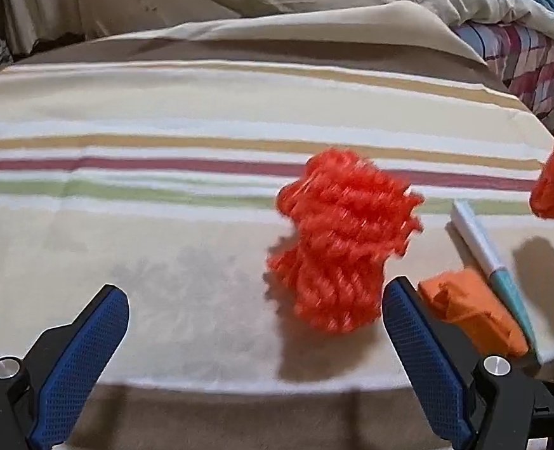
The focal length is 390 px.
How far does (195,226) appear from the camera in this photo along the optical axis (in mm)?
180

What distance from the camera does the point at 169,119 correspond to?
229 millimetres

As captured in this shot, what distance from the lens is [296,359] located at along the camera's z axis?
0.472 ft

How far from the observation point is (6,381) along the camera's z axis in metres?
0.064

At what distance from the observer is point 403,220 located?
0.443ft

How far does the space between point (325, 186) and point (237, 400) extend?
8.3 cm

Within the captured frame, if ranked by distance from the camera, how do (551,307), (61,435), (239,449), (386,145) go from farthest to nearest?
(386,145)
(551,307)
(239,449)
(61,435)

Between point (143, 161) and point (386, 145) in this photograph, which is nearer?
point (143, 161)

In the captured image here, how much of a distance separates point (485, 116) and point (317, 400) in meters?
0.253

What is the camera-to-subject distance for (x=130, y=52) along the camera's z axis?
276 millimetres

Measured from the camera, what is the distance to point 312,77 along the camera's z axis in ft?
0.900

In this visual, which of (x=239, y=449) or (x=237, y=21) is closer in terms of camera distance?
(x=239, y=449)

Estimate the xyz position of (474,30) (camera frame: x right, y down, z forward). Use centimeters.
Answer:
(30.5, -28.4, 48.0)

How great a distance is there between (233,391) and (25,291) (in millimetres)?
100

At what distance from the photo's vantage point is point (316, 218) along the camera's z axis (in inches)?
5.14

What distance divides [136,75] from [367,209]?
21.1 cm

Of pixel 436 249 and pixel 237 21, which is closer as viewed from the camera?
pixel 436 249

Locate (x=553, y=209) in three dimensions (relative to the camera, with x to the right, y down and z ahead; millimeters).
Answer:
(136, -4, 156)

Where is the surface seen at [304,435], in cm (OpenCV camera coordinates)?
(1.1, 7.5, 12.5)

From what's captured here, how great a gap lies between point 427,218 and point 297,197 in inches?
3.66

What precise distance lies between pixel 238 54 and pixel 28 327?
9.60 inches

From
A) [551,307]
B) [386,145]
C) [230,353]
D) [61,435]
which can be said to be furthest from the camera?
[386,145]

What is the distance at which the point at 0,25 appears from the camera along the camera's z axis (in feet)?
3.899
